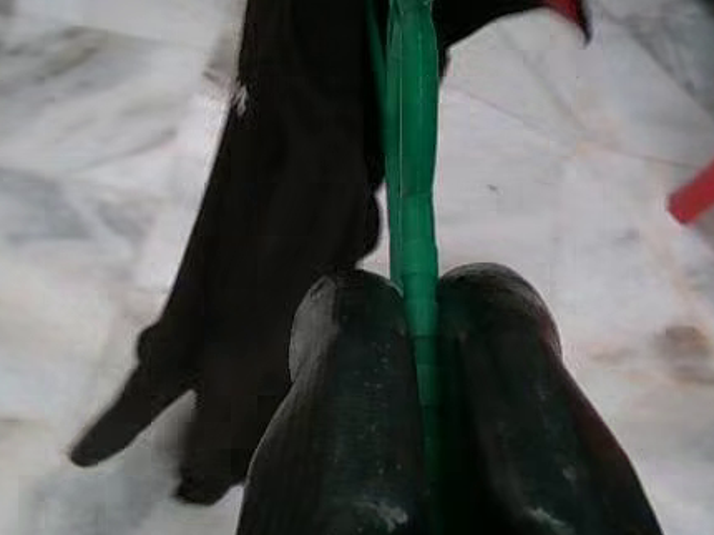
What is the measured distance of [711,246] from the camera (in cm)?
107.8

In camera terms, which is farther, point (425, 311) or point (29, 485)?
point (29, 485)

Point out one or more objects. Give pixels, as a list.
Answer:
- green hanger (414,112)
- black garment (289,180)

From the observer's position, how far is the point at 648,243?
1.063 metres

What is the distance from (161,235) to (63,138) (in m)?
0.222

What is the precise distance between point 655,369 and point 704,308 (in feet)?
0.491

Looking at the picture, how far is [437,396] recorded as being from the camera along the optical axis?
78 mm

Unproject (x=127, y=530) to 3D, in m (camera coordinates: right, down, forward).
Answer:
(-0.266, 0.305, 0.781)

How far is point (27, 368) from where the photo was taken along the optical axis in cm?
84.9

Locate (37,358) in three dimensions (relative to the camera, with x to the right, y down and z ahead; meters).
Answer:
(-0.405, 0.115, 0.855)

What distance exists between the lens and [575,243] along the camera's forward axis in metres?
1.040

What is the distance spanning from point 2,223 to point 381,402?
0.994 meters

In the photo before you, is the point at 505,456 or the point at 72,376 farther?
the point at 72,376

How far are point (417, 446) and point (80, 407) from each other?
33.85 inches

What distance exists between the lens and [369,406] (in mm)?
64

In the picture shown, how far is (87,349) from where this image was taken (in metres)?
0.866

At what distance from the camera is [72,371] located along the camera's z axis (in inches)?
33.53

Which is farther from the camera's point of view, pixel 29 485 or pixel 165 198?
pixel 165 198
